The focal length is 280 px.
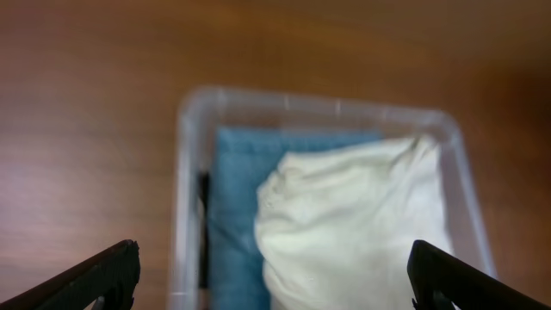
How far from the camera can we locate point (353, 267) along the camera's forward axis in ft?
0.731

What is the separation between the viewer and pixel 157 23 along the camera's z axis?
41.4 cm

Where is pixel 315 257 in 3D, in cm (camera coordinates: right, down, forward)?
(3.1, 8.0, 21.9)

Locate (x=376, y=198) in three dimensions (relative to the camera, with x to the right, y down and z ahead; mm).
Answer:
(87, 37, 242)

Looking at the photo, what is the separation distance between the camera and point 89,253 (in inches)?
11.62

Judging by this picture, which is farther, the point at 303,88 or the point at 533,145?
the point at 533,145

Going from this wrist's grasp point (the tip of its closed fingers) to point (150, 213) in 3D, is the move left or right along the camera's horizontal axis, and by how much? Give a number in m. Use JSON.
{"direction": "left", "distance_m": 0.145}

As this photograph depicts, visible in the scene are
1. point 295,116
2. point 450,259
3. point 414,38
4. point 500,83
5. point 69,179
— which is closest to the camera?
point 450,259

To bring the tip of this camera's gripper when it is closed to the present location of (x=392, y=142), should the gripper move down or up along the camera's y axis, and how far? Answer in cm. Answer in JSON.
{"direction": "up", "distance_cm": 4.6}

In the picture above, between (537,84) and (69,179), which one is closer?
(69,179)

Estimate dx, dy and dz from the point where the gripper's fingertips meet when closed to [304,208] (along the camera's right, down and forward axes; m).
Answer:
(0.024, 0.009, 0.132)

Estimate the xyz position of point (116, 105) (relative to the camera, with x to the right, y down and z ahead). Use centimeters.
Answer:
(-20.5, -6.5, 35.7)

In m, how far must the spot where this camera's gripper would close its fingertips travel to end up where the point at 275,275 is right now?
0.143

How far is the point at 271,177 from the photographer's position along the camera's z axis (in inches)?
9.83

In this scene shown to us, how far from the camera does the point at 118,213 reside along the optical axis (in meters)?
0.315

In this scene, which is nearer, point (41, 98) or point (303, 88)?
point (41, 98)

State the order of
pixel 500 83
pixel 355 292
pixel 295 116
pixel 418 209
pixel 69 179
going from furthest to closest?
pixel 500 83 > pixel 295 116 > pixel 69 179 > pixel 418 209 > pixel 355 292

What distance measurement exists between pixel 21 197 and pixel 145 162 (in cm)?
12.8

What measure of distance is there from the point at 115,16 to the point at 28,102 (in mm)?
167

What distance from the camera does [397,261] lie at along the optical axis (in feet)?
0.764

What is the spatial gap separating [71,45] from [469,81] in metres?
0.684

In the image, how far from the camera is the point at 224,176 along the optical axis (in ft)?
0.831

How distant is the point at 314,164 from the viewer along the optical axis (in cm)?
23.6

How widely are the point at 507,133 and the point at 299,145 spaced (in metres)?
0.497

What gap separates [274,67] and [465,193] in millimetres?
370

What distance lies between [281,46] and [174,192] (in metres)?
0.287

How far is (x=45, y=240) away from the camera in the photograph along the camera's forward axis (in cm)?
28.9
